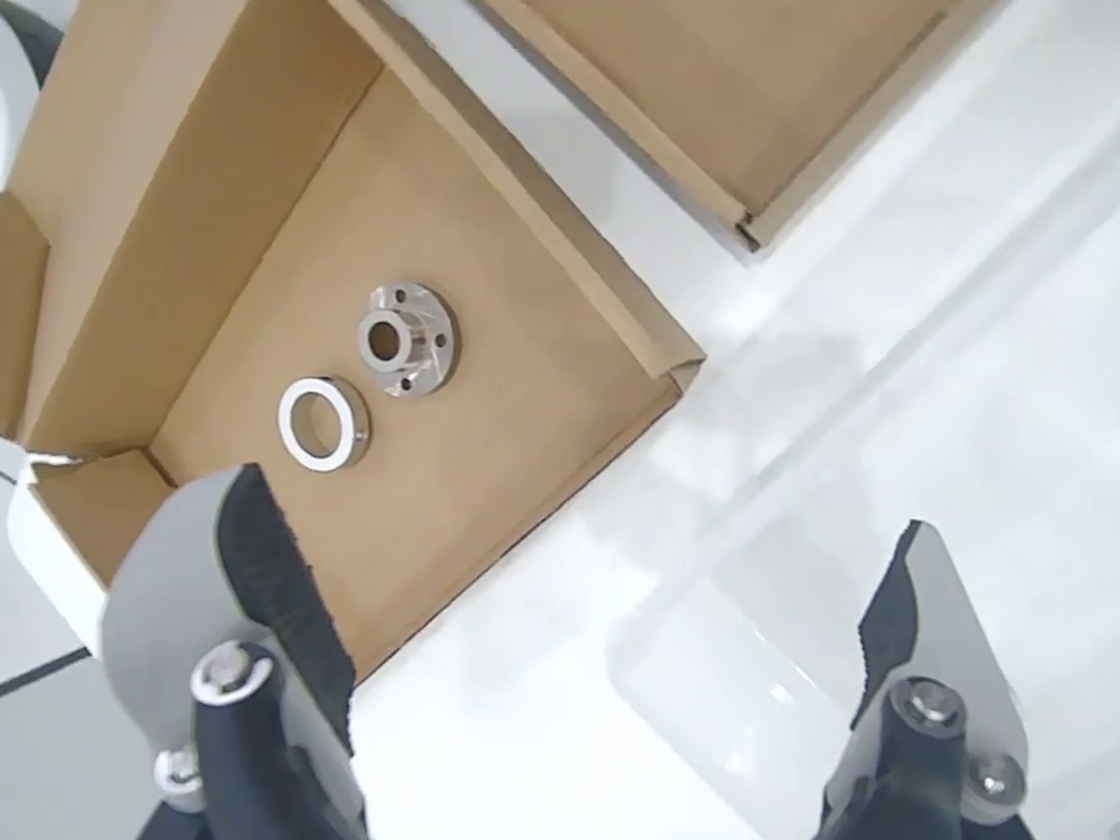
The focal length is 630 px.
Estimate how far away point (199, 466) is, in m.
0.388
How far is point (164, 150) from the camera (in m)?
0.267
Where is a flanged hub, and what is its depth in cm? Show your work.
Pixel: (405, 338)
Opposite edges: (394, 282), (422, 396)
Size in pixels = √((422 − 394)² + (396 − 282)²) = 117 px
Physical size ≈ 5.7 cm
Depth = focal length × physical size / size in pixels = 630 × 5.7 / 117 = 30.7 cm
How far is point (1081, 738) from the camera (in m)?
0.253
